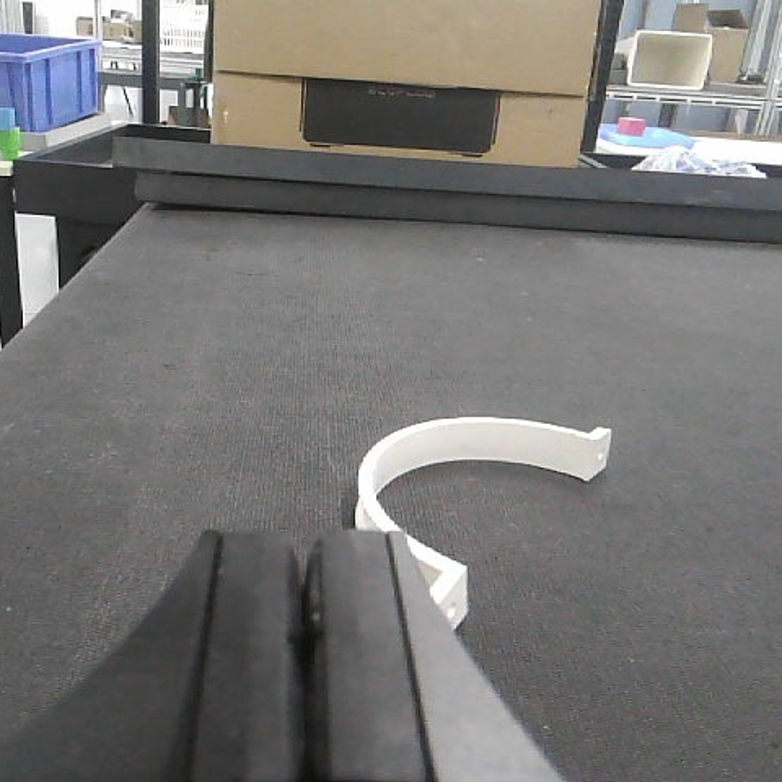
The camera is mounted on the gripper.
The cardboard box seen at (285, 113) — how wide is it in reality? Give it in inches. The cardboard box seen at (285, 113) is roughly 3.2 inches across.
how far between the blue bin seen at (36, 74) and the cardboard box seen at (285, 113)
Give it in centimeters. In the real scene, the blue bin seen at (36, 74) and the cardboard box seen at (285, 113) are separated by 75.6 centimeters, point to point.
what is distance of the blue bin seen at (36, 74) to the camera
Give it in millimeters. The camera is separated from the blue bin seen at (36, 74) by 1519 millimeters.
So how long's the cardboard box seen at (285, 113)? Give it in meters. Based on the photo, the length of the cardboard box seen at (285, 113) is estimated at 0.449 meters.
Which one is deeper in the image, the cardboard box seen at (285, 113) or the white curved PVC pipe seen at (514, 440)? Between the white curved PVC pipe seen at (514, 440) and the cardboard box seen at (285, 113), the one lying at greater depth is the cardboard box.
